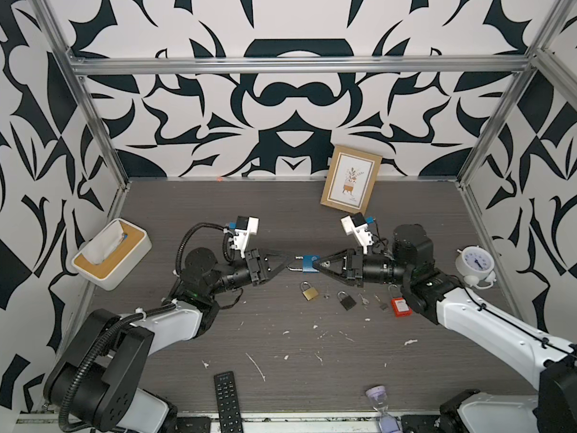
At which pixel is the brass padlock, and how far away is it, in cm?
(311, 293), 97.5 cm
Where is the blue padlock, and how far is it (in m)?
(310, 263), 0.748 m
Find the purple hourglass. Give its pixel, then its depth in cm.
(389, 422), 75.6 cm
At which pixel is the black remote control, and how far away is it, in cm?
(232, 432), 74.8 cm
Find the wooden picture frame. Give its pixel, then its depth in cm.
(351, 177), 111.7 cm
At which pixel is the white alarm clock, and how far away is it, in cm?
(476, 265), 100.1 cm
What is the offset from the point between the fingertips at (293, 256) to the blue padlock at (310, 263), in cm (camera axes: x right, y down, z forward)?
3.4, 1.3, -1.4
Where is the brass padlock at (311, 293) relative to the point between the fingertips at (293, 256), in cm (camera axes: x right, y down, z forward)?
5.6, 12.3, 21.3
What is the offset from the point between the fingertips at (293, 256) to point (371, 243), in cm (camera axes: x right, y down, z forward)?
15.7, -2.9, -2.3
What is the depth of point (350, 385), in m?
0.824
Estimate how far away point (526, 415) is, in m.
0.504
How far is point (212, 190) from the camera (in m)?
1.234
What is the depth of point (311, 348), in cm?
88.0
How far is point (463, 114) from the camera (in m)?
1.107
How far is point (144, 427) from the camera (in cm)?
60.7
